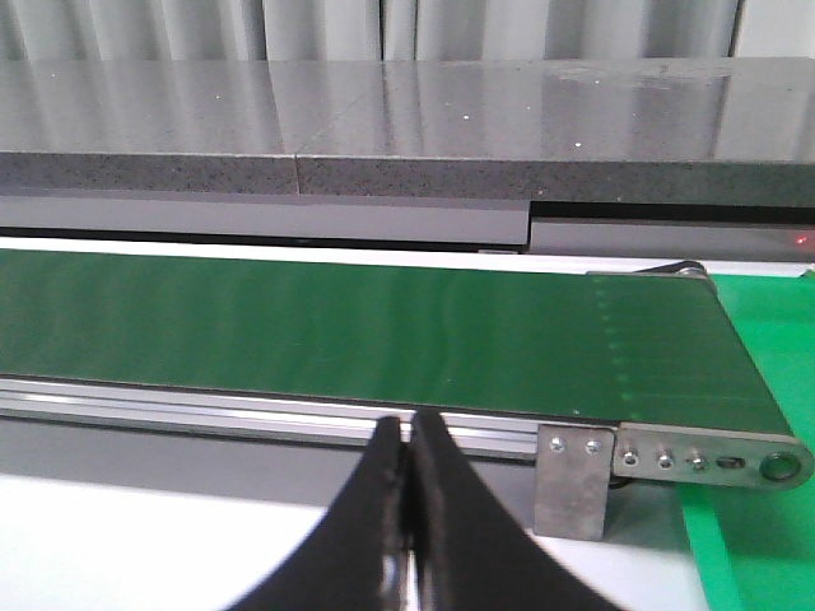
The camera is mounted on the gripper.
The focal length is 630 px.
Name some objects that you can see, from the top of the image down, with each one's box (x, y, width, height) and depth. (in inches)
1. green conveyor belt: [0, 249, 788, 185], 13.4 in
2. green conveyor belt: [681, 276, 134, 335], 12.0 in

